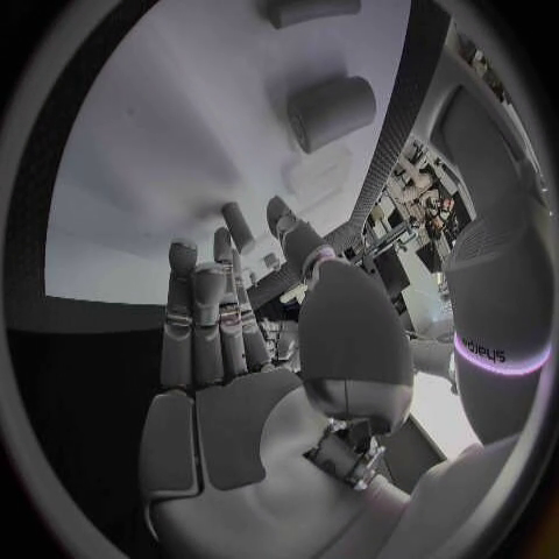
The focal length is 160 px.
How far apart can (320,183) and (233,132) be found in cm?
12.8

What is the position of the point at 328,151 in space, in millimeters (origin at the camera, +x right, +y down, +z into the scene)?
(56, -108, 139)

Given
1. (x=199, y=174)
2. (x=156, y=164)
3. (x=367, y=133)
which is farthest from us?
(x=367, y=133)

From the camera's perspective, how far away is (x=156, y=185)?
8.7 cm

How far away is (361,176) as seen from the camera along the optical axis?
8.23 inches

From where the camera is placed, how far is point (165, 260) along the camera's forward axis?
0.516 feet

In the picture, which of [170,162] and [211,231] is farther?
[211,231]

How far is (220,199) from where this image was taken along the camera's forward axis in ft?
0.444

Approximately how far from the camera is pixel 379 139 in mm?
153

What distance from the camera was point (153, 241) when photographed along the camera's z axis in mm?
124

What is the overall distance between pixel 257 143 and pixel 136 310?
10.43 inches

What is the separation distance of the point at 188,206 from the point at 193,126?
6.1 centimetres

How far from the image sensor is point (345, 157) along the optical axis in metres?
0.155

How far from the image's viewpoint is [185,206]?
0.390 ft

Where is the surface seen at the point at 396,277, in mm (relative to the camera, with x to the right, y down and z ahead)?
(960, -9, 1029)

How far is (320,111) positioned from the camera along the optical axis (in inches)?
2.83

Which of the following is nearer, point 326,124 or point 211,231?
point 326,124

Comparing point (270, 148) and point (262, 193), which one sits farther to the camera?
point (262, 193)

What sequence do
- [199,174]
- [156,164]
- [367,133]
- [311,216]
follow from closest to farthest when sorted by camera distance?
1. [156,164]
2. [199,174]
3. [367,133]
4. [311,216]

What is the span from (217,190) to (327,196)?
161 mm

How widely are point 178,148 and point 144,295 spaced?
18.4 cm

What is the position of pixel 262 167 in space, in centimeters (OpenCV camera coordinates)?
(-1.2, -8.2, 12.8)

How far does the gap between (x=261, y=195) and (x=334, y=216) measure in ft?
0.630
